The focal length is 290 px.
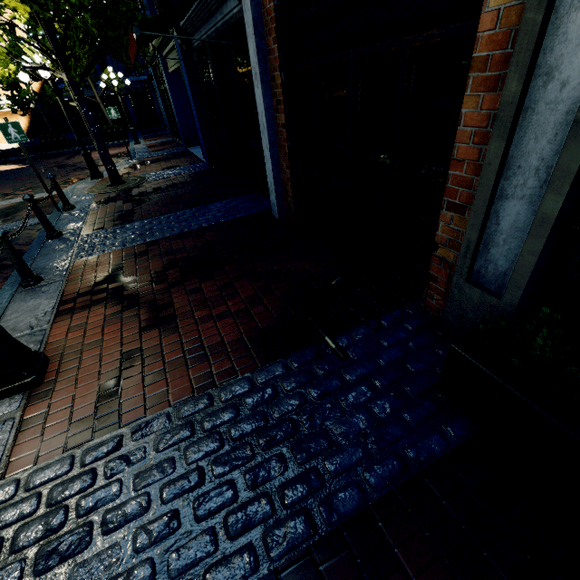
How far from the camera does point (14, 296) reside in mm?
4102

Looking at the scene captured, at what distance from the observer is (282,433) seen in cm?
210

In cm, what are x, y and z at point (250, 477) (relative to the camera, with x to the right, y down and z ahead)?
(-26, 122, 189)

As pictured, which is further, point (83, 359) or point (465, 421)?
point (83, 359)

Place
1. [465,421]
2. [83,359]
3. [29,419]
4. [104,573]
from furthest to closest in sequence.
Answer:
[83,359] → [29,419] → [465,421] → [104,573]

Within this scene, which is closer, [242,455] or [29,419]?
[242,455]

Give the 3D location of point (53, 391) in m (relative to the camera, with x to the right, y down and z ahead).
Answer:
(-2.19, 0.94, 2.69)

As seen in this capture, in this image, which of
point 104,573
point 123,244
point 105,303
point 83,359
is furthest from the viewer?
point 123,244

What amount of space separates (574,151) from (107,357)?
3.89 meters

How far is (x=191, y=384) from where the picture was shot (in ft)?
8.43

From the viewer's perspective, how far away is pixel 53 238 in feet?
19.0

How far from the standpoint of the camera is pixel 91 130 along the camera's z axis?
811cm

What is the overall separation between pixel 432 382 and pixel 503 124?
1829 millimetres

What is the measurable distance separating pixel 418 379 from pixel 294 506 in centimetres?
132

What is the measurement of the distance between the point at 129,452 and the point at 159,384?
60 cm

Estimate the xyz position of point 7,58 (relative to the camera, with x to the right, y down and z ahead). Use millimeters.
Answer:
(-6692, -5489, 6875)

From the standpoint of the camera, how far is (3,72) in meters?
15.5

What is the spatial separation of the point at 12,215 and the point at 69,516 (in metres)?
9.51

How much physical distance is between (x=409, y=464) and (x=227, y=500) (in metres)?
1.17

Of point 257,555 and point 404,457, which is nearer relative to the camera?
point 257,555

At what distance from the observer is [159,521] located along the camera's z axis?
174 cm

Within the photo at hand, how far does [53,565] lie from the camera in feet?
5.34

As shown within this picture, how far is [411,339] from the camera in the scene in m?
2.70
